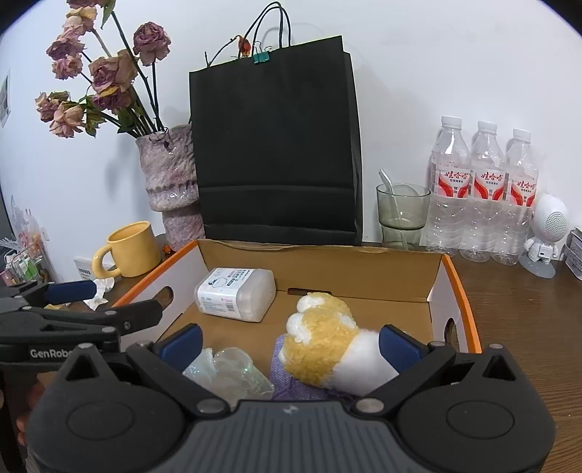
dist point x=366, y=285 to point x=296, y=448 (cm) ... 29
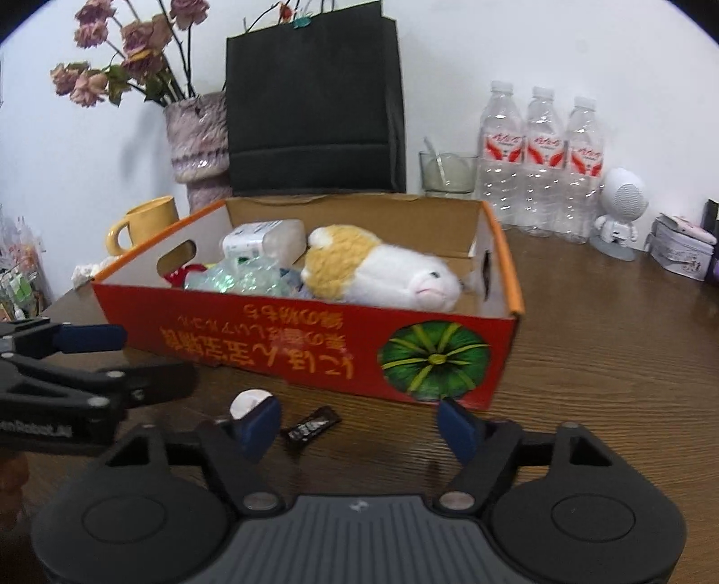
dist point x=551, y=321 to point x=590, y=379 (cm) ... 7
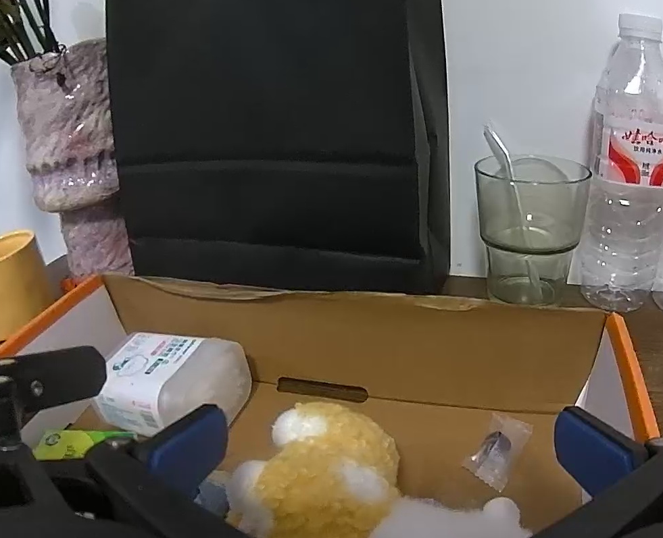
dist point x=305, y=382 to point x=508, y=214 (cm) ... 18
